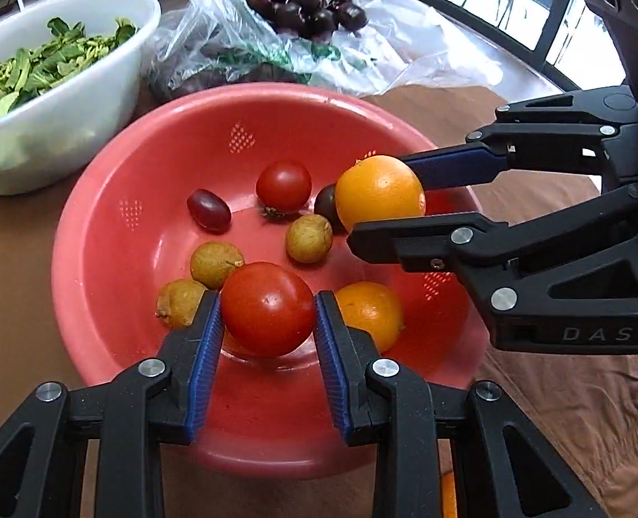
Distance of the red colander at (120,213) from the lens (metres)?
0.146 m
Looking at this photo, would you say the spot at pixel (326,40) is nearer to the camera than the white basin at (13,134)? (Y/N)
N
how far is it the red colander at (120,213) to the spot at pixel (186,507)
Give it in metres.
0.146 m
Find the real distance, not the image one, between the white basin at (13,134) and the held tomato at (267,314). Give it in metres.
0.167 m
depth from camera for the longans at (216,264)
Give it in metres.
0.158 m
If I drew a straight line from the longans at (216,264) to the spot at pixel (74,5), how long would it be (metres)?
0.304 m
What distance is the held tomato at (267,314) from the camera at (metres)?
0.105 m
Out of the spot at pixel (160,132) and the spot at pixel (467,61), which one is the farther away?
the spot at pixel (467,61)
